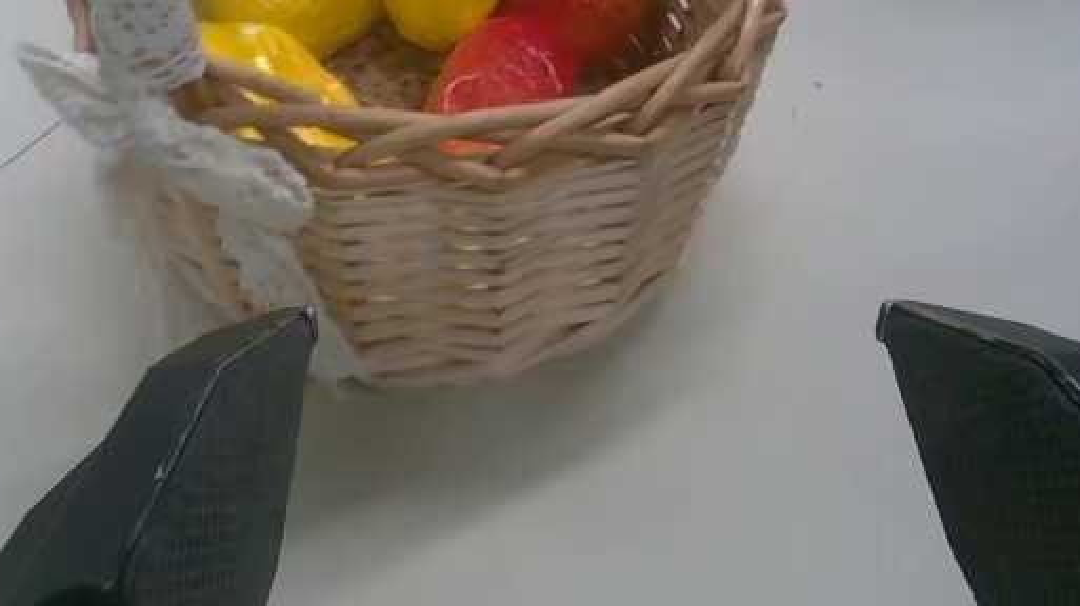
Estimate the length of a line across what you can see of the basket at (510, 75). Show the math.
Real size ~ 14.4 cm
Opposite edges: (108, 75), (758, 75)
Size in the image = 758 - 108 = 650 px
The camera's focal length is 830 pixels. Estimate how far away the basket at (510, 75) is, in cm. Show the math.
Distance from the camera = focal length * real size / size in the image = 830 * 14.4 / 650 = 18.4 cm
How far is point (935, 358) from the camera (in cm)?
9.0
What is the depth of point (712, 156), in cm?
20.7
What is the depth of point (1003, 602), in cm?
7.7
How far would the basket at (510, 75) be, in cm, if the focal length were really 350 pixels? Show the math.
Distance from the camera = focal length * real size / size in the image = 350 * 14.4 / 650 = 7.8 cm
